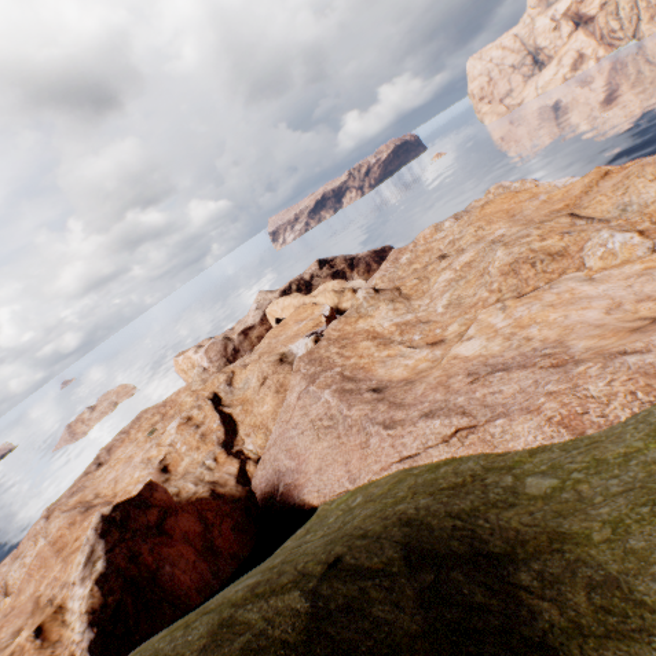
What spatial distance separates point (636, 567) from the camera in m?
11.5

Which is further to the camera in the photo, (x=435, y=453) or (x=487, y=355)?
(x=487, y=355)

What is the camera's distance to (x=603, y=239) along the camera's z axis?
30.4 m

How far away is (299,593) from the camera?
36.6 ft

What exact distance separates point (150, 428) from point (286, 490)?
44109mm

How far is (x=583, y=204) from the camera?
38.2 m

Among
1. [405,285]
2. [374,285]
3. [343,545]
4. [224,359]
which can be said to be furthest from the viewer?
[224,359]

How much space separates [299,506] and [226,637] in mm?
20572

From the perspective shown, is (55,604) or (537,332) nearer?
(55,604)

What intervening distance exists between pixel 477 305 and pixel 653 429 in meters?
19.2

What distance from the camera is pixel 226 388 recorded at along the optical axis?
54435 mm

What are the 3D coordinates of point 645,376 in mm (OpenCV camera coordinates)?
(12581, 1909, 19139)

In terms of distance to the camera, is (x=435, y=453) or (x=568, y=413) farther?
(x=435, y=453)

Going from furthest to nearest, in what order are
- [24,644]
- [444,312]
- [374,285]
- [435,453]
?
[374,285]
[444,312]
[435,453]
[24,644]

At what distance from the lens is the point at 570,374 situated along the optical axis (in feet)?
69.4

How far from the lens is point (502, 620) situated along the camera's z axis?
10.2 m

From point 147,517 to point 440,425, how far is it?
1688 centimetres

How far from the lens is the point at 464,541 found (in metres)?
13.8

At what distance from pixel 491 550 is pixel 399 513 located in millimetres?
4574

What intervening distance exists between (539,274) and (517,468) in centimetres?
1829

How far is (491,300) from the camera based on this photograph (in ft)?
115

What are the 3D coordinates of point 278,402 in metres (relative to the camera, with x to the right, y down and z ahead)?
(-5.02, 7.27, 42.97)

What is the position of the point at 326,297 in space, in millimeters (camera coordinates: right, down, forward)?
(-553, -5069, 74050)
